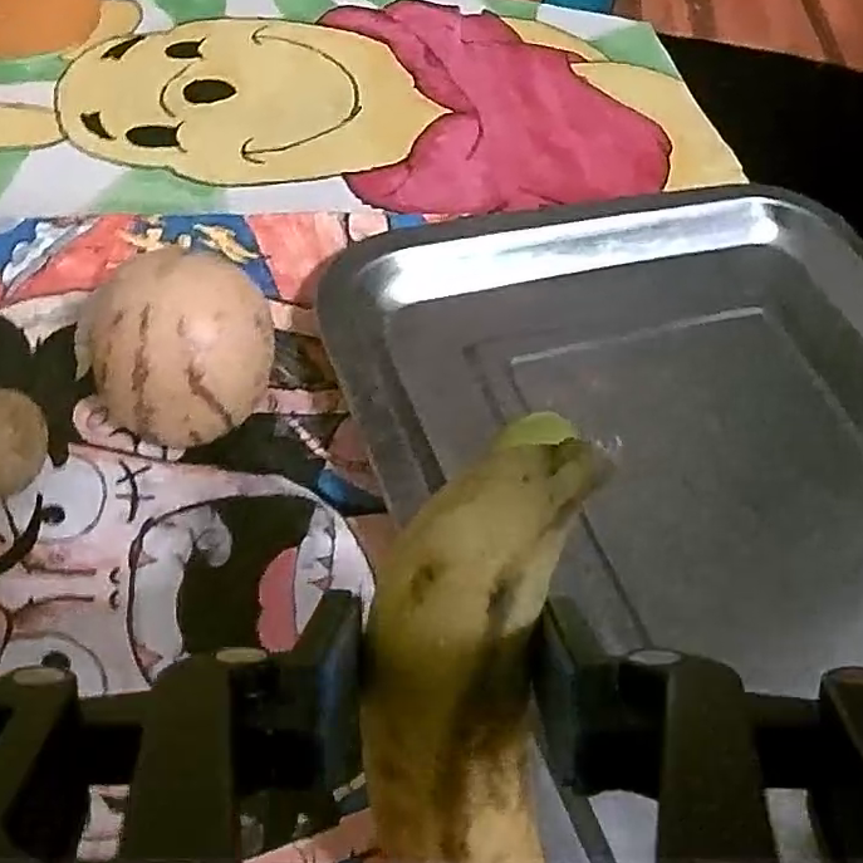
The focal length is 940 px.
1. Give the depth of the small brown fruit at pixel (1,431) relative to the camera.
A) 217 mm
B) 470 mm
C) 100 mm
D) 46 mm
A
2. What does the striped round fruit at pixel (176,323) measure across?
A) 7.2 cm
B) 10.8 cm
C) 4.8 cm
C
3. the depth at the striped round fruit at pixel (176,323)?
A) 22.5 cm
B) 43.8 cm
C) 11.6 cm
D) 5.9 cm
A
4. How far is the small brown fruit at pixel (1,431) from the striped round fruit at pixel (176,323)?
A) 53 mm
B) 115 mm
A
